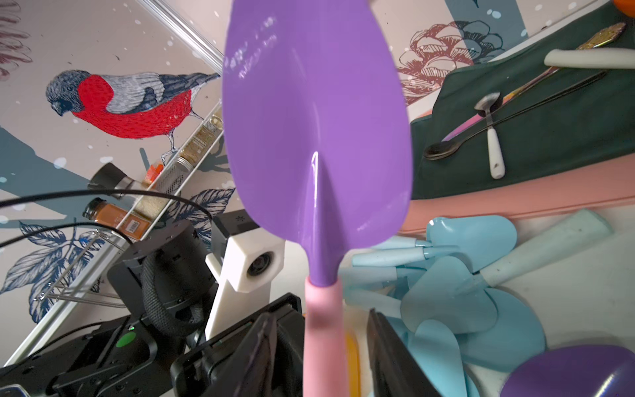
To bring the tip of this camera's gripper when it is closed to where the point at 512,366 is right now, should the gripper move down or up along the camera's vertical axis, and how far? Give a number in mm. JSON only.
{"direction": "down", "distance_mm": 87}

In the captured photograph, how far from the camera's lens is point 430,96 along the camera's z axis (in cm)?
51.3

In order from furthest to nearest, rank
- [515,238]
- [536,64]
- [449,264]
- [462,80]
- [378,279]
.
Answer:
1. [462,80]
2. [536,64]
3. [378,279]
4. [449,264]
5. [515,238]

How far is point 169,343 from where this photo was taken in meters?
0.204

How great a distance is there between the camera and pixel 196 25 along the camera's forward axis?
2.198ft

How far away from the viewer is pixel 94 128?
540 mm

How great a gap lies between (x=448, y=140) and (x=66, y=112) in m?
0.822

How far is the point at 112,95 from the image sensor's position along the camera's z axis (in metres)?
0.566

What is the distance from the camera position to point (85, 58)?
0.545m

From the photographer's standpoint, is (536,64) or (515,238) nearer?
(515,238)

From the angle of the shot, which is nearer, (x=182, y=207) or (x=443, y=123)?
(x=443, y=123)

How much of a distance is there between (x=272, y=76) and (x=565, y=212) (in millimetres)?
308

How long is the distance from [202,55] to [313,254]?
840 millimetres

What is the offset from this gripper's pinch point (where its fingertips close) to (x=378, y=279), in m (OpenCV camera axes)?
(0.081, 0.055, 0.207)

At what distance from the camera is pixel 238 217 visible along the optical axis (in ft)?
0.491

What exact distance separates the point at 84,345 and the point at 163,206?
345mm

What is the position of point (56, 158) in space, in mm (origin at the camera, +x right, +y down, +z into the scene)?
(-584, -77, 495)

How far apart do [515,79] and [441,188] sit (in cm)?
19.9

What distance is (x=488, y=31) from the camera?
0.437 m

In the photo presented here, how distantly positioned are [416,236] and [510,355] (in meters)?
0.162

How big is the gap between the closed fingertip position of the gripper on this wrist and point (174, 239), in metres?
0.156

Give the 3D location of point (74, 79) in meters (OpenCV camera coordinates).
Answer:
(-0.582, -0.259, 0.528)

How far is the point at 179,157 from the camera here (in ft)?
1.750

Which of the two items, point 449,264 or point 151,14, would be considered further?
point 151,14

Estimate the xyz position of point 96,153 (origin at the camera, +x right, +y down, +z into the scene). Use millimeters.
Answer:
(-536, -96, 536)

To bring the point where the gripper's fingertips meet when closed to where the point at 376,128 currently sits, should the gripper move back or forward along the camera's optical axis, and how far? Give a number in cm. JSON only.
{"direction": "back", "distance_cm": 3.3}

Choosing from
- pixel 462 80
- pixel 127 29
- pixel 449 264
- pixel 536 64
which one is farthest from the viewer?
pixel 127 29
